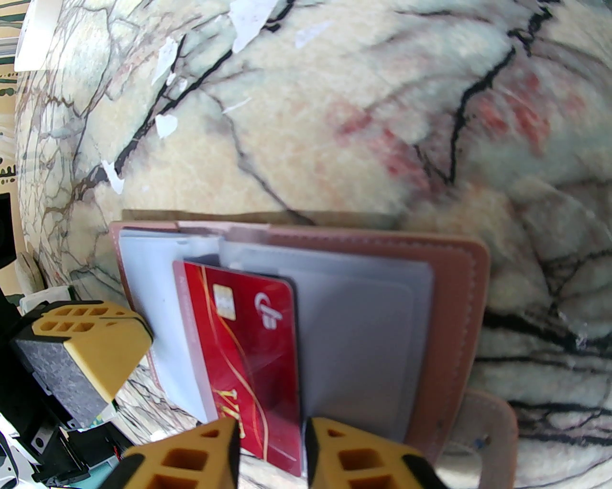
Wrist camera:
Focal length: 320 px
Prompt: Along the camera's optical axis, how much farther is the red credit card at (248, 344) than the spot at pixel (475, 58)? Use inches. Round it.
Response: About 2 inches further away.

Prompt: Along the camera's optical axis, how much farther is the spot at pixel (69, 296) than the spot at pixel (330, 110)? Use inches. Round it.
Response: About 7 inches further away.

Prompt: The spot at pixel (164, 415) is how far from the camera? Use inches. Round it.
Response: It's roughly 7 inches from the lens.

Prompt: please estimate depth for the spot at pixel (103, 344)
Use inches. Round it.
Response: It's roughly 5 inches from the lens.

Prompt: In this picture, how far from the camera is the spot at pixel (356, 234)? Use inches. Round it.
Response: 3 inches, roughly.

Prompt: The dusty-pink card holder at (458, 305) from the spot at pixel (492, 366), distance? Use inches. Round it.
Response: The distance is about 1 inch.

